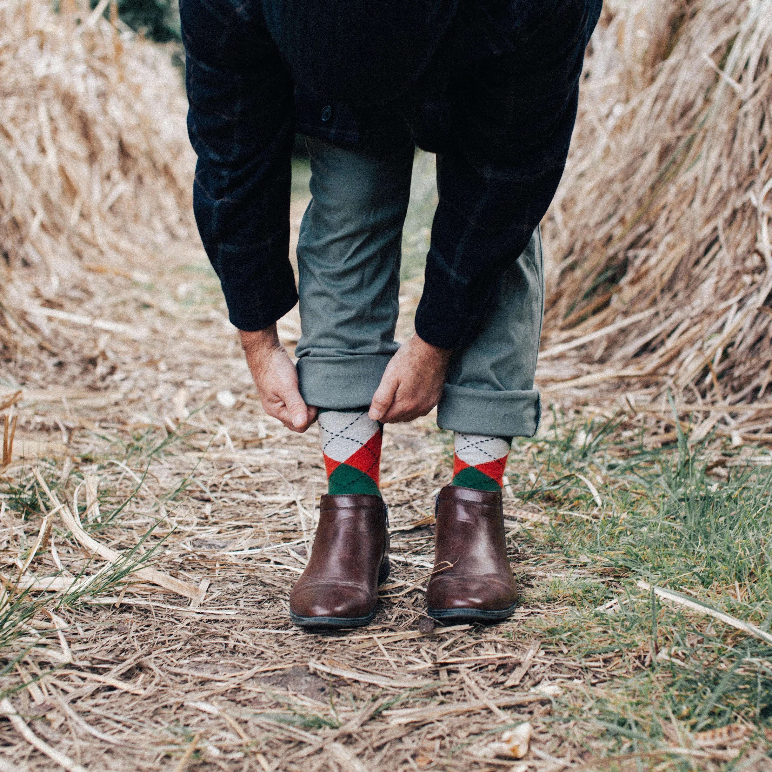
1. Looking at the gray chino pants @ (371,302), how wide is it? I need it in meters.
0.471m
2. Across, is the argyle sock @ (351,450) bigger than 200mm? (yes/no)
No
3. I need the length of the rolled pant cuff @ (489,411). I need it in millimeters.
133mm
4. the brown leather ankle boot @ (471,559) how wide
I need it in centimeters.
8.8cm
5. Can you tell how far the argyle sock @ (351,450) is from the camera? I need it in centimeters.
133.3cm
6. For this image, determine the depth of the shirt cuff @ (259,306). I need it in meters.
1.284m
